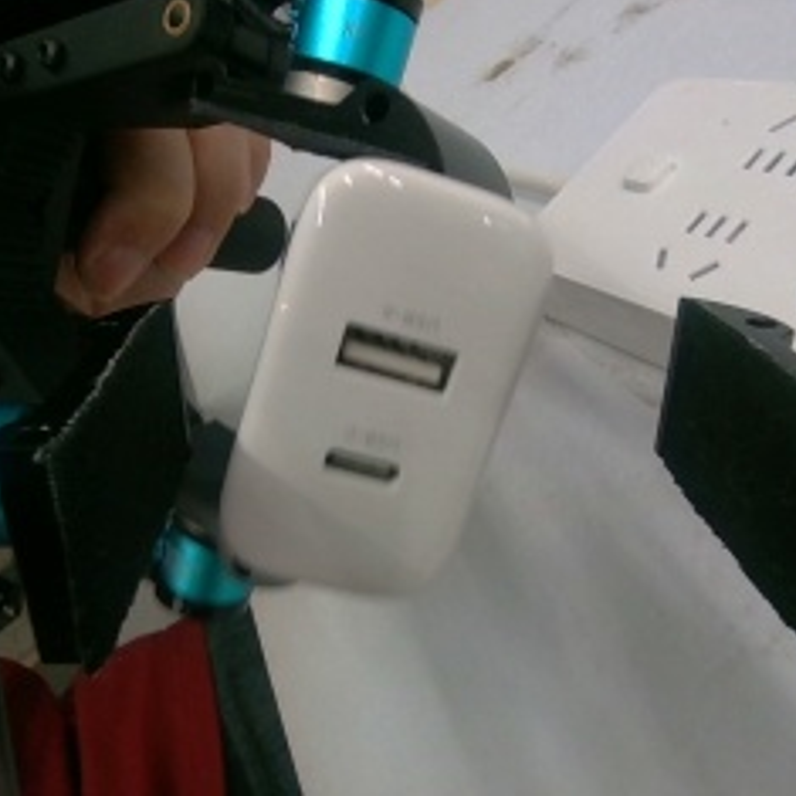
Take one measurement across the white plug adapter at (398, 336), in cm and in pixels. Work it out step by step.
Real size: about 6.2 cm
Opposite edges: (323, 585), (445, 180)
Size in the image = sqrt((445 - 323)^2 + (585 - 180)^2) = 423 px
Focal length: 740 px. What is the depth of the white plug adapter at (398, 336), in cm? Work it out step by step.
Depth = focal length * real size / size in the image = 740 * 6.2 / 423 = 10.8 cm
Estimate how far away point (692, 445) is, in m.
0.110
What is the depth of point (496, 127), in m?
0.352
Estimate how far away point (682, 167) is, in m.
0.219
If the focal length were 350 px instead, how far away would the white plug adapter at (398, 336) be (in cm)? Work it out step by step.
Depth = focal length * real size / size in the image = 350 * 6.2 / 423 = 5.1 cm
